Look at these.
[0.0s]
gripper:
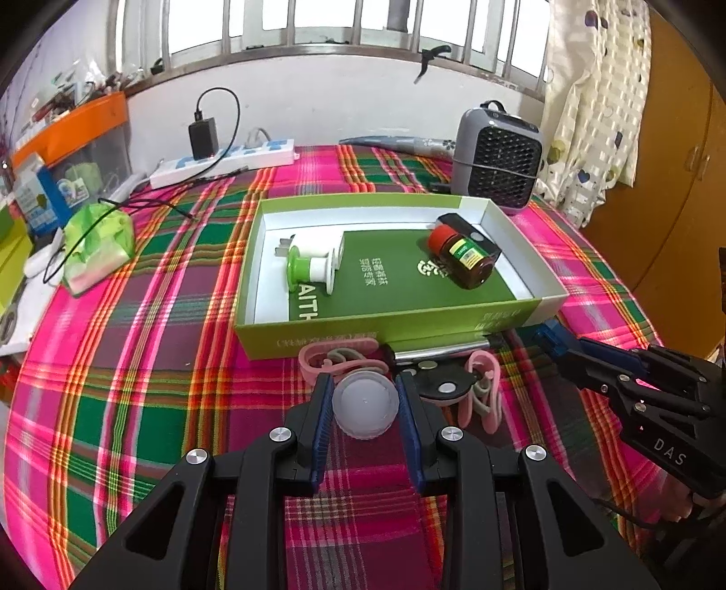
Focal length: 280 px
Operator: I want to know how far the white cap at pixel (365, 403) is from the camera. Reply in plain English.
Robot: I'd estimate 4.2 in.
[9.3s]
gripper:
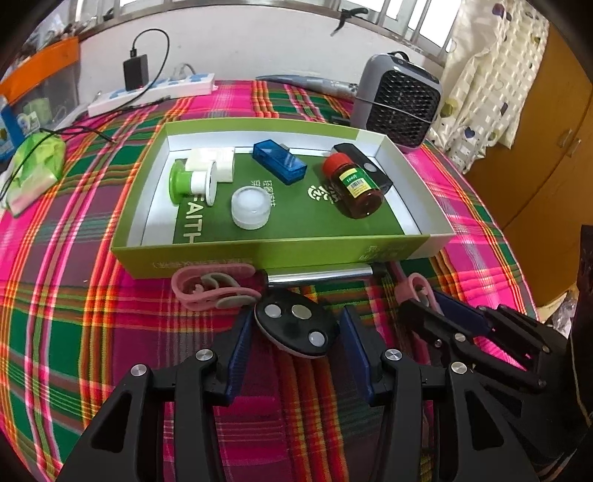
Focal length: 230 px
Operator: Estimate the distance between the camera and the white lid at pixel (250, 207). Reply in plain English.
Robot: Depth: 5.7 in.
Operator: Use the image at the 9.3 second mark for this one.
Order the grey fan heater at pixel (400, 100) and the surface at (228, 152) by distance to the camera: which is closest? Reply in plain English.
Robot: The surface at (228, 152), by the look of it.
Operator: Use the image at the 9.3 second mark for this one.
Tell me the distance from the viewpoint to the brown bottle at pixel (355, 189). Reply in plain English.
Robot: It's roughly 6.4 in from the lens.
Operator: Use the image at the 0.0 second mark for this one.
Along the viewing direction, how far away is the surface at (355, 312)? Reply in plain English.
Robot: About 7.6 in.
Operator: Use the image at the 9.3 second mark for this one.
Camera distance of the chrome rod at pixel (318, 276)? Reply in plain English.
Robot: I'd say 5.5 in.
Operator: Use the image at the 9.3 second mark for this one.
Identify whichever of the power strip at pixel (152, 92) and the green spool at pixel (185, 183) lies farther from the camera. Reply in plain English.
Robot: The power strip, by depth.
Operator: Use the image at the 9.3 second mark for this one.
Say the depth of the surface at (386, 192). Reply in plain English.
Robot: About 7.8 in.
